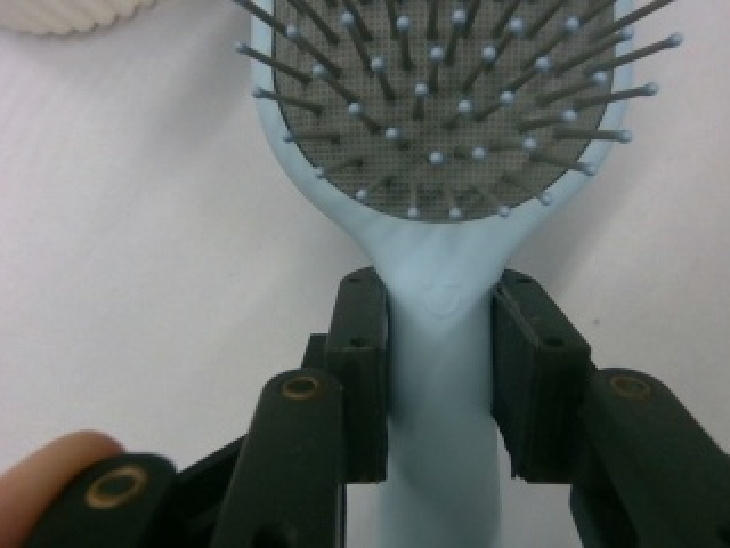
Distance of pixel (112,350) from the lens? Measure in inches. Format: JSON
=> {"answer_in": 6.1}
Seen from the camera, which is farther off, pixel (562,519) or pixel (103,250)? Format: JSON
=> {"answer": "pixel (103,250)"}
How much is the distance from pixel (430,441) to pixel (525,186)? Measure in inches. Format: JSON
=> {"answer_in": 1.9}
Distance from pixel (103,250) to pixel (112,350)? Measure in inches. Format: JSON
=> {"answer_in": 1.2}
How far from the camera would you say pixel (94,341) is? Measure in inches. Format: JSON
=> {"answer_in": 6.1}
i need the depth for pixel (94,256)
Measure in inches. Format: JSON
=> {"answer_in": 6.3}
